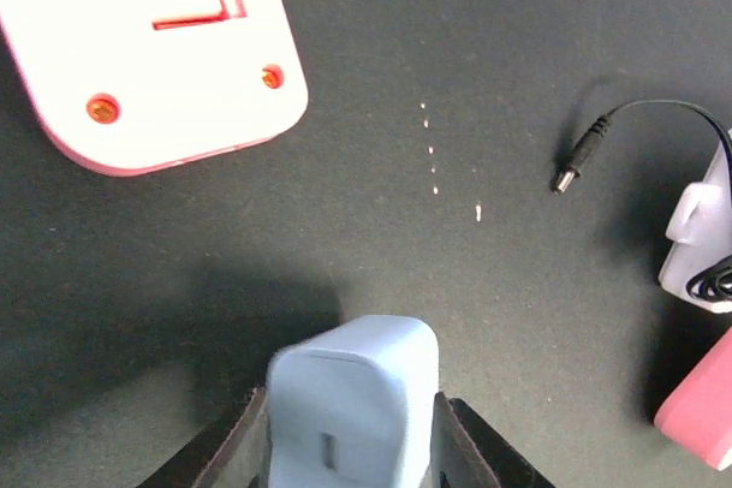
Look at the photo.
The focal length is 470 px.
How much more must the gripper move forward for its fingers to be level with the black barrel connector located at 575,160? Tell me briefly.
Around 11 cm to go.
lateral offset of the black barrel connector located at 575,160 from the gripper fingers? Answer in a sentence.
It's 9 cm to the right.
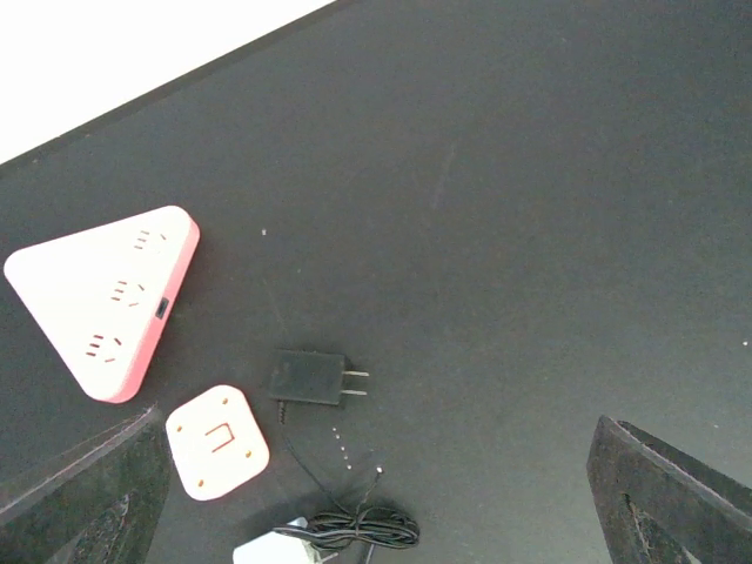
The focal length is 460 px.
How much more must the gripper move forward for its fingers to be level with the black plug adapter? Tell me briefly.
Around 18 cm to go.
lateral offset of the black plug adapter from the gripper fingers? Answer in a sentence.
It's 5 cm to the left.
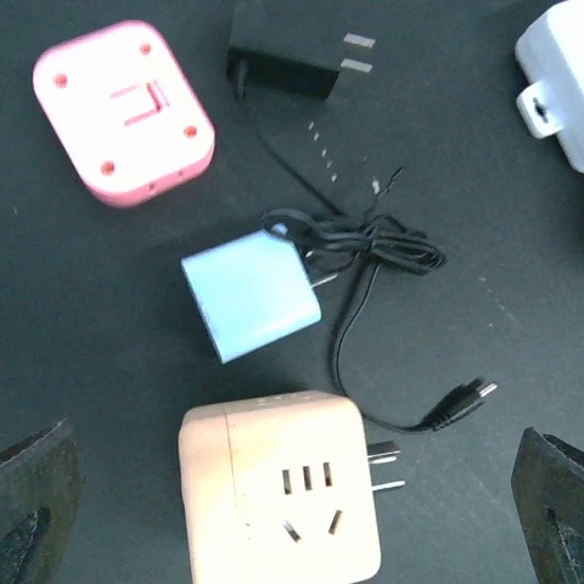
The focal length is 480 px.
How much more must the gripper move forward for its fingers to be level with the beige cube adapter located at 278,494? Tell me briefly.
Around 3 cm to go.
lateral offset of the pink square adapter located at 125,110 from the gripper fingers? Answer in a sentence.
It's 7 cm to the left.
